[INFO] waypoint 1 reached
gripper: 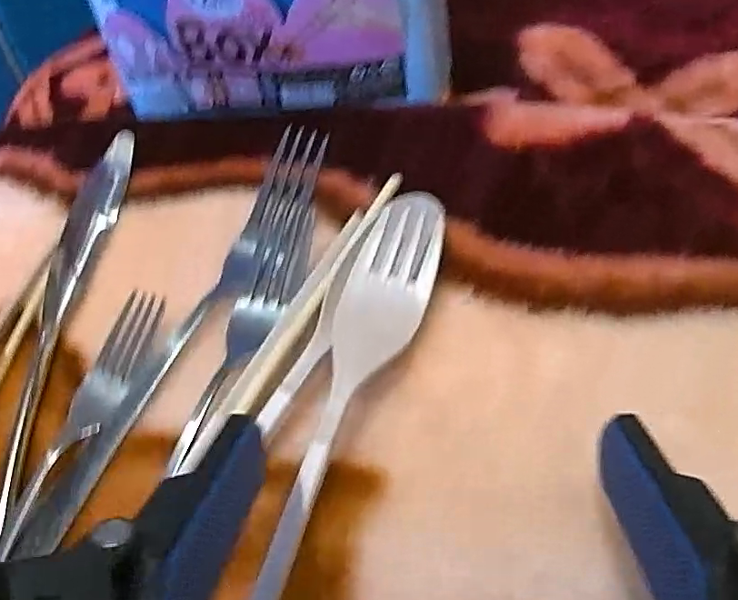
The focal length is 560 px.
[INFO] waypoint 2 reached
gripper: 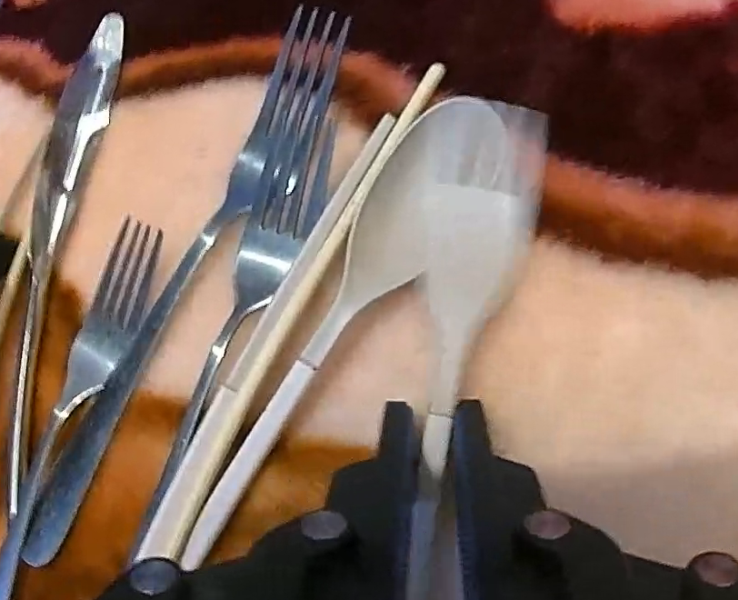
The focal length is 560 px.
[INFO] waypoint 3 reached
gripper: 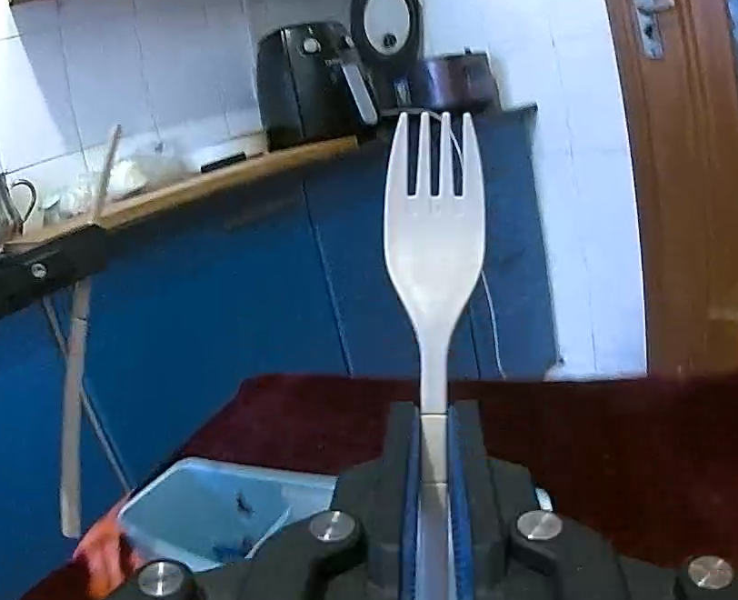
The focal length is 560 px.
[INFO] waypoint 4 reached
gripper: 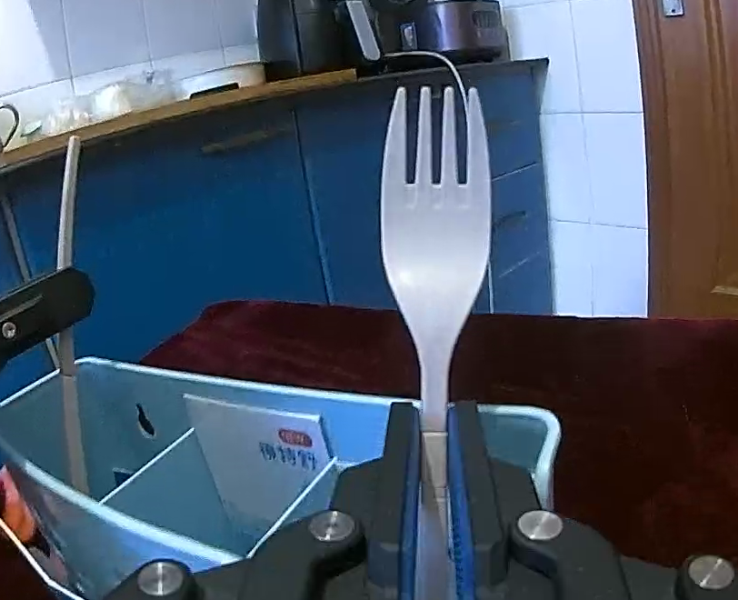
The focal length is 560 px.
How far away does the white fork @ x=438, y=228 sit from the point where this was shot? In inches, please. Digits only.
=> 5.4
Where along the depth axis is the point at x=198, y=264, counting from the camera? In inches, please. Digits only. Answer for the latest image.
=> 30.8
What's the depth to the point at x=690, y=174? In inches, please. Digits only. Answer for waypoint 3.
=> 45.0
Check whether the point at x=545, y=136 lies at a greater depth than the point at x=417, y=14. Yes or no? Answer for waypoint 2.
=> no
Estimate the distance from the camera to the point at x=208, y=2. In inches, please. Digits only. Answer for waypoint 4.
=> 46.6
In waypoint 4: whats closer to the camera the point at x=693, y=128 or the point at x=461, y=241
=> point at x=461, y=241
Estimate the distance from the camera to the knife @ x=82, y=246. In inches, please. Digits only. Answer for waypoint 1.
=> 8.7
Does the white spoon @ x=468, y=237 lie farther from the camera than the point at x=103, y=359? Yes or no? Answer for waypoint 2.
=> no
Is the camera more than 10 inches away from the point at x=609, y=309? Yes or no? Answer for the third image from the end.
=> no
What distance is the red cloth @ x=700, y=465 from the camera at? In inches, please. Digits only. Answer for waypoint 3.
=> 12.2
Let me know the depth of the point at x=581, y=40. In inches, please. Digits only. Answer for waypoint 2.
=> 6.0
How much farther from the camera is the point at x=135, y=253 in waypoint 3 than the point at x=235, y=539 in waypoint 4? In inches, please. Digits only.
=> 21.2
